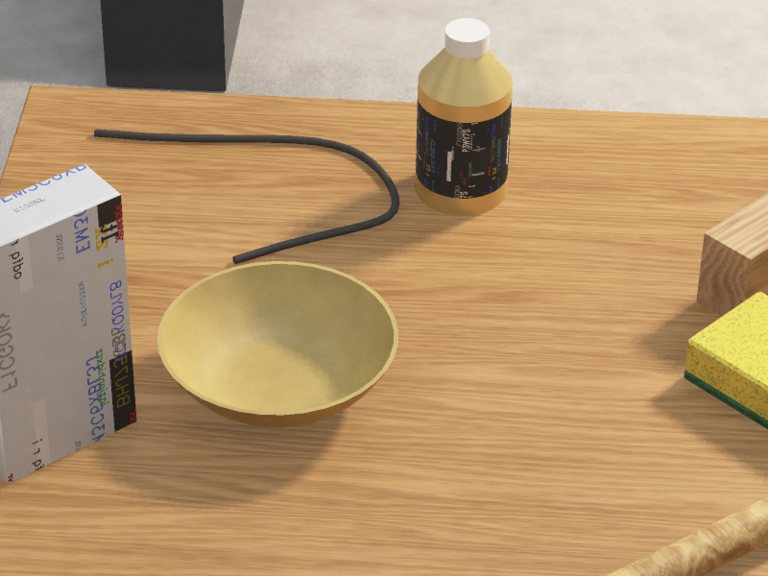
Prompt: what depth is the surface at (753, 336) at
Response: 1.53 m.

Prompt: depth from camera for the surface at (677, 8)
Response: 3.26 m.

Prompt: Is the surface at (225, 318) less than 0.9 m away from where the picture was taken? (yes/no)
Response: No.

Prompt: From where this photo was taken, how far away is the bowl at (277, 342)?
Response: 1.57 m.

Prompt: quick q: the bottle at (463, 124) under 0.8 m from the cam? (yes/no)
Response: No.

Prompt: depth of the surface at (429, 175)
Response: 1.67 m.

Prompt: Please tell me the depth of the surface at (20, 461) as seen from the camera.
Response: 1.46 m.

